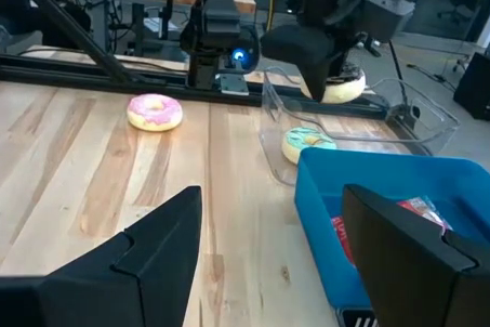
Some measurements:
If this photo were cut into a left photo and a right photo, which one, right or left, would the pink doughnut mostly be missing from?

right

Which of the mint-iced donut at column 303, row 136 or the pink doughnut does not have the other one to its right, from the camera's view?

the mint-iced donut

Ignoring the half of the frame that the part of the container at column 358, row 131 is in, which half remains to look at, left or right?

left

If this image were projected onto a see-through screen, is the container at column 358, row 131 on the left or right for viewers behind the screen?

left

